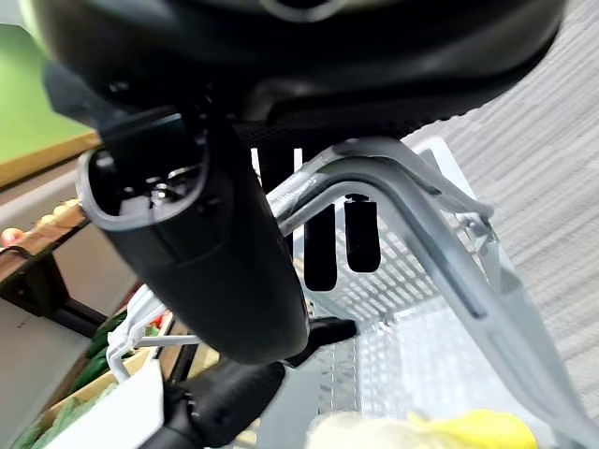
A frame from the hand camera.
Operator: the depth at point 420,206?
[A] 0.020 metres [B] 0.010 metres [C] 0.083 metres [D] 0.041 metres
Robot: [C]
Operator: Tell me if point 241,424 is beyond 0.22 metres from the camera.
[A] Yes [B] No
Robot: [B]
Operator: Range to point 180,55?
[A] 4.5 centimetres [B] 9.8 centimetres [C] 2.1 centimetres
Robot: [A]
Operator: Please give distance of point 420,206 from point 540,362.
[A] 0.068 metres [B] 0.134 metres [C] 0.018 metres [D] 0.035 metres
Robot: [A]
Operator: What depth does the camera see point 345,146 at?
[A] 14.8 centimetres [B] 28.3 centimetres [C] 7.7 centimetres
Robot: [C]
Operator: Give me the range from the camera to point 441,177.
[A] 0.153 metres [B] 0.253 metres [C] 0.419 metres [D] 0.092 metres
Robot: [D]
